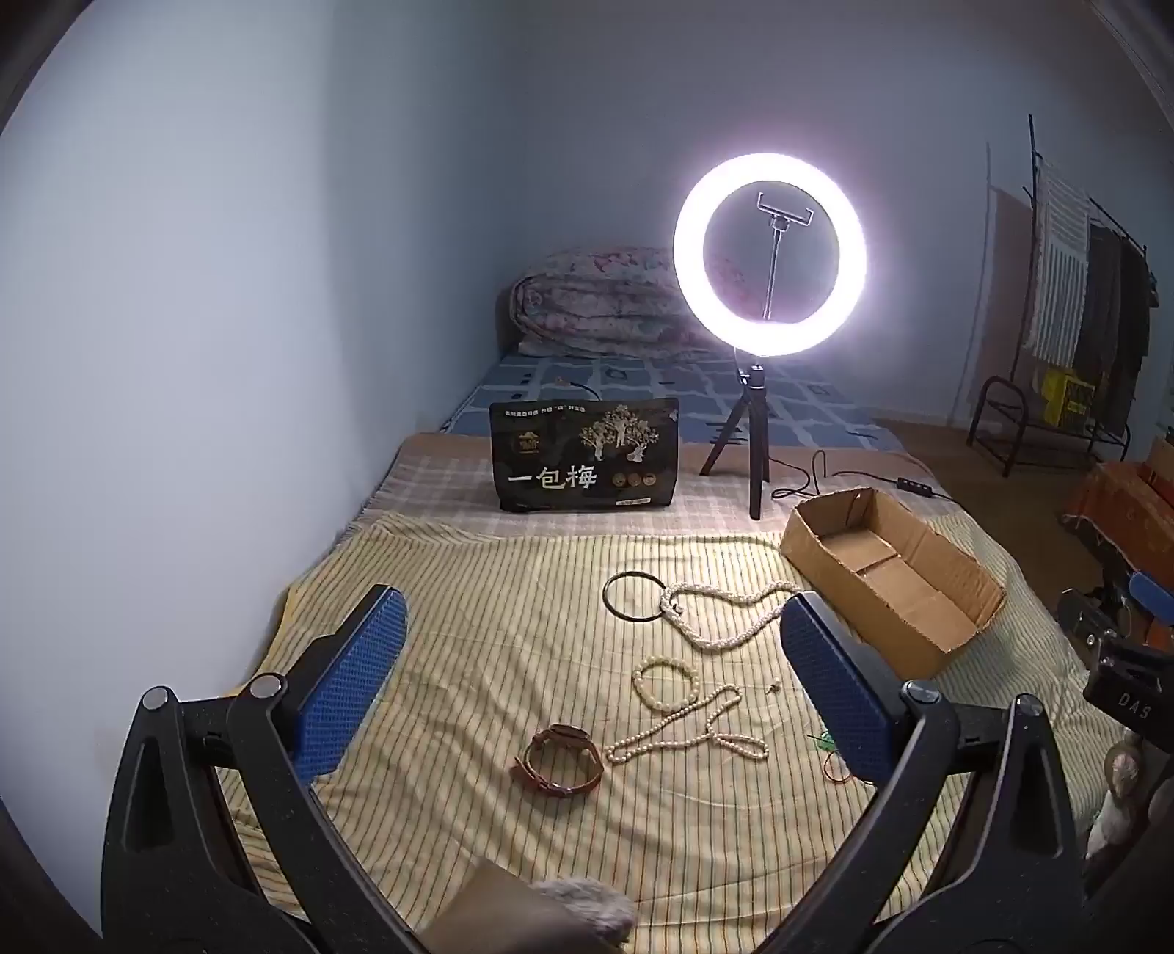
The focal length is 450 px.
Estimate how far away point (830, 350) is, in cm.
178.7
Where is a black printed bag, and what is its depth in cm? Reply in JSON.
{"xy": [588, 456], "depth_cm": 57.4}
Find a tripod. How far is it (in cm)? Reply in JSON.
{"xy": [757, 422], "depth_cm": 58.3}
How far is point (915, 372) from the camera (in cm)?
177.1
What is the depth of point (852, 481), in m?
0.671
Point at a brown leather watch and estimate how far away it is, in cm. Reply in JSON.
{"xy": [559, 759], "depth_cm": 29.4}
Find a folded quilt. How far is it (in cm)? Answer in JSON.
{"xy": [595, 300], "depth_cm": 124.8}
